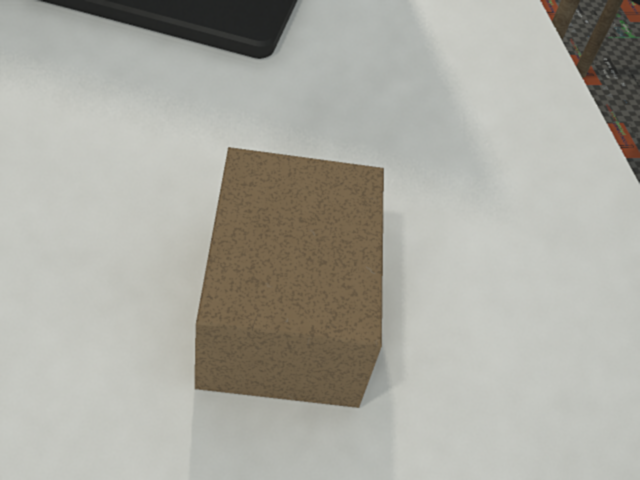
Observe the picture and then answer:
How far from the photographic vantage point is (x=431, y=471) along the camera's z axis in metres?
0.31

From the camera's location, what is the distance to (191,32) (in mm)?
437

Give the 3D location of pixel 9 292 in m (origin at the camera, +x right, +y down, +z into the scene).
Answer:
(-0.127, 0.022, 0.331)

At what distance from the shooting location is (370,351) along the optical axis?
285mm

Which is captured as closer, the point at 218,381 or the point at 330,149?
the point at 218,381

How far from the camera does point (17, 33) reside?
430 millimetres

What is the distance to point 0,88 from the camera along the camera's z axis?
0.40 metres

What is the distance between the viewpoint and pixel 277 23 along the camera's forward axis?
1.459ft

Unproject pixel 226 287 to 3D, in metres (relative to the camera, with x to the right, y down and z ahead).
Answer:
(-0.033, 0.017, 0.288)

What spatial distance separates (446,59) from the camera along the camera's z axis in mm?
464

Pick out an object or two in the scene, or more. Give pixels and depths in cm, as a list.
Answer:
- box (293, 280): 29.3 cm

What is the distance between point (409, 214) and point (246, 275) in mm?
120

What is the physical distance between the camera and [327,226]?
31.1 cm

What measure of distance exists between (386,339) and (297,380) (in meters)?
0.05

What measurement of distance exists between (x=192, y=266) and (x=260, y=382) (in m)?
0.07

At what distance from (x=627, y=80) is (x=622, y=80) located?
12 millimetres

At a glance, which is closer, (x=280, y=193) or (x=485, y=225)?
(x=280, y=193)

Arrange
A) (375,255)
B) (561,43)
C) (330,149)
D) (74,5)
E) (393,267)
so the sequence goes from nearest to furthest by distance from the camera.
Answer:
(375,255)
(393,267)
(330,149)
(74,5)
(561,43)
